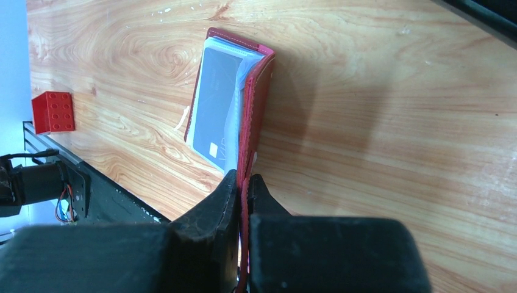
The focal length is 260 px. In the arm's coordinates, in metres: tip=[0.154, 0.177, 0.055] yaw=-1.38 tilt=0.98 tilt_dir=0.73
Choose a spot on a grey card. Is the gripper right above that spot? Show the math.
Grey card: pixel (216, 110)
Spot straight below the gripper: (285, 166)
Gap right in the picture: about -0.053 m
Gap up in the picture: about 0.040 m
Picture right, in the arm's axes = (cos(yaw), sin(yaw)) = (cos(-1.38), sin(-1.38)) = (0.190, -0.982)
Picture up, in the arm's axes = (-sin(yaw), cos(yaw)) = (0.982, 0.190)
Move = gap right * picture right + gap up * picture up = -0.053 * (0.190, -0.982) + 0.040 * (0.982, 0.190) = (0.029, 0.060) m
Target = tip + move = (0.154, 0.177) + (0.029, 0.060) = (0.183, 0.237) m
Distance to move = sqrt(0.029^2 + 0.060^2) = 0.067 m
Lined up (within 0.02 m)? 0.067 >= 0.02, so no
